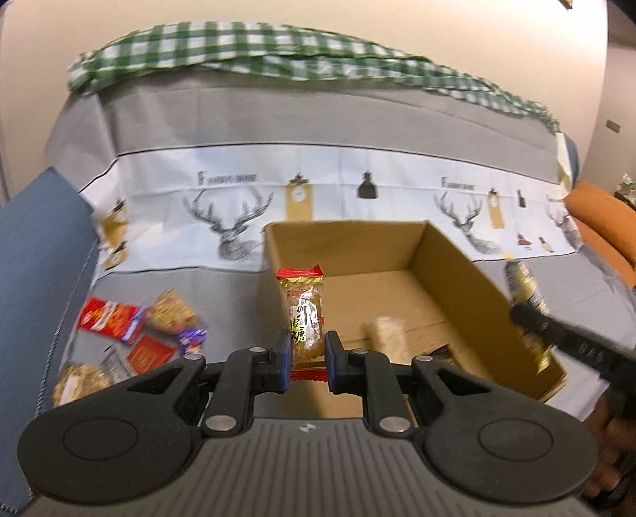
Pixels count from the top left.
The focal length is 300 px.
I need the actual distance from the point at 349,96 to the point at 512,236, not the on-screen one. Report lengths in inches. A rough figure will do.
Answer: 25
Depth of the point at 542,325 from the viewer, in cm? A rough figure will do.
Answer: 18
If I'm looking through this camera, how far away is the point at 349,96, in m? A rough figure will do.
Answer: 0.59
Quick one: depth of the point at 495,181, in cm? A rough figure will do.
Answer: 78
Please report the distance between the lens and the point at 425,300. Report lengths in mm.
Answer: 466
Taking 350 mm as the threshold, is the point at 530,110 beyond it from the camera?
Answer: yes
